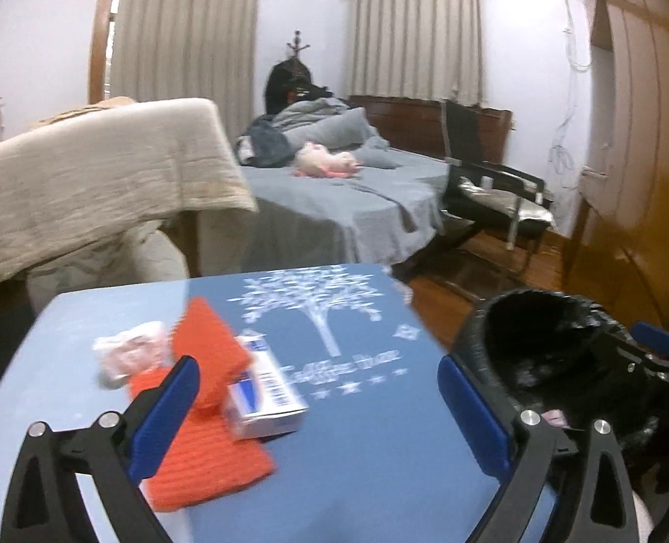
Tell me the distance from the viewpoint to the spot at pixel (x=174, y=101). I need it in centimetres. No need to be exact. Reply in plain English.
52 cm from the camera.
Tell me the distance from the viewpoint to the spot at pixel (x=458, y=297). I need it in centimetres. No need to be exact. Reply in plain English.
135 cm from the camera.
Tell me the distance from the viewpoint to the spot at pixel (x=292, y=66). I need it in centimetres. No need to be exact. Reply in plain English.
253 cm from the camera.
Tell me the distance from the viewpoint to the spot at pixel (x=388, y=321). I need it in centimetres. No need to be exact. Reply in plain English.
37 cm from the camera.
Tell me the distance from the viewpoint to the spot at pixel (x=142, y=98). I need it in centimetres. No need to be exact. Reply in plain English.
172 cm from the camera.
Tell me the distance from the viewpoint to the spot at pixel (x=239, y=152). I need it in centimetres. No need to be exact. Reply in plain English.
161 cm from the camera.
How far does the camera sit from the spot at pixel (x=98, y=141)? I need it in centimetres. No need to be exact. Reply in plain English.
About 41 cm from the camera.
